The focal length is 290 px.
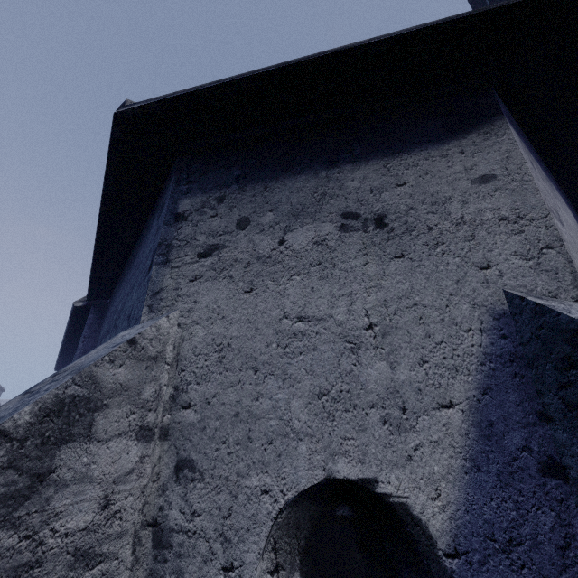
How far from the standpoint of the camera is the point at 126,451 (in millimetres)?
1848

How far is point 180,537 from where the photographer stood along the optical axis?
1823mm

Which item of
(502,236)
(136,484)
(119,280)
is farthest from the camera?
(119,280)

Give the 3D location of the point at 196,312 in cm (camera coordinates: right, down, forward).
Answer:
(-80, 21, 249)

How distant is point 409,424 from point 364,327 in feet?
2.19

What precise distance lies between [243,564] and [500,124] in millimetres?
3807

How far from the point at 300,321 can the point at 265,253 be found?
729mm

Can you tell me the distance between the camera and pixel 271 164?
3021mm

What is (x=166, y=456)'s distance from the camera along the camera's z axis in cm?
205

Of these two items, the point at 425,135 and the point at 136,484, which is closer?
the point at 136,484

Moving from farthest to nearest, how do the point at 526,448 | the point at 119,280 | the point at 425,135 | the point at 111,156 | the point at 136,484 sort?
the point at 119,280
the point at 111,156
the point at 425,135
the point at 136,484
the point at 526,448

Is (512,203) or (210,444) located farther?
(512,203)

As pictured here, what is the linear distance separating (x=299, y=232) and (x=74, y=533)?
7.96 ft

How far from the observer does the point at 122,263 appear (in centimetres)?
596

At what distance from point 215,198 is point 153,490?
256cm

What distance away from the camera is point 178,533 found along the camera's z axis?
72.3 inches

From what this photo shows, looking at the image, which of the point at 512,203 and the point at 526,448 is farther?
the point at 512,203

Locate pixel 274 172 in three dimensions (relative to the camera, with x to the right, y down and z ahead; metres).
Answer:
(-0.15, -1.19, 2.96)

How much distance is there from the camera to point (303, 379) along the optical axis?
6.68ft

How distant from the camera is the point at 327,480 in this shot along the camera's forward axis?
1.88 meters

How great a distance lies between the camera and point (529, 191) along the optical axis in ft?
7.23

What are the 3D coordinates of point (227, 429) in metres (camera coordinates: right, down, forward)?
(-0.43, 0.98, 2.03)

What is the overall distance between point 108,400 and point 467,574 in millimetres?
2194
